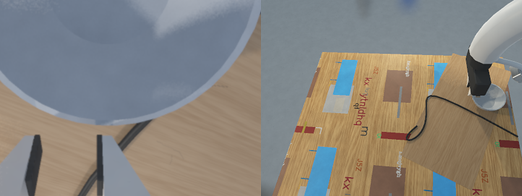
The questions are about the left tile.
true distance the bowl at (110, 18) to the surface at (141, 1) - 1.5 centimetres
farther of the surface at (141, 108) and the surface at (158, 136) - the surface at (158, 136)
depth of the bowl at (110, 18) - 13.1 centimetres
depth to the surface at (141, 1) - 12.8 centimetres
